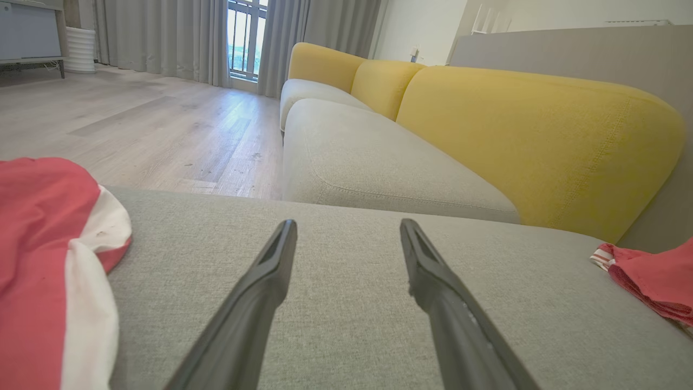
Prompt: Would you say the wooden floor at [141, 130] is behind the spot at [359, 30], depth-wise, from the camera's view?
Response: Nope.

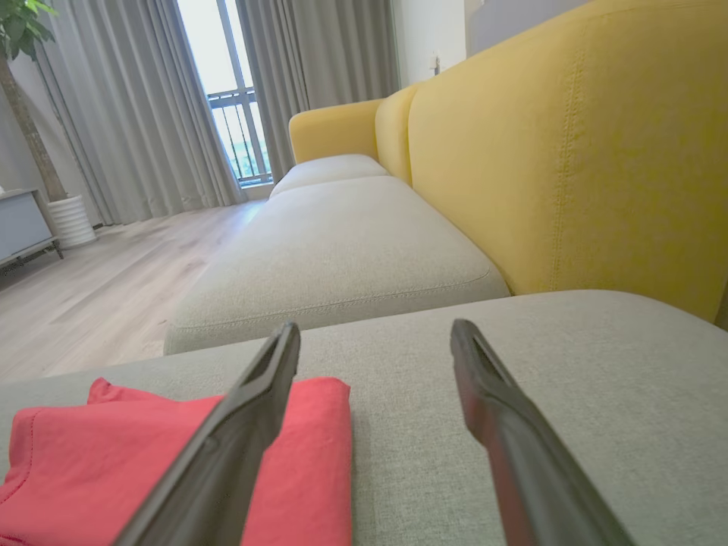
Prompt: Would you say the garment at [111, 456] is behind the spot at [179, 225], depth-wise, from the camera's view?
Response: Nope.

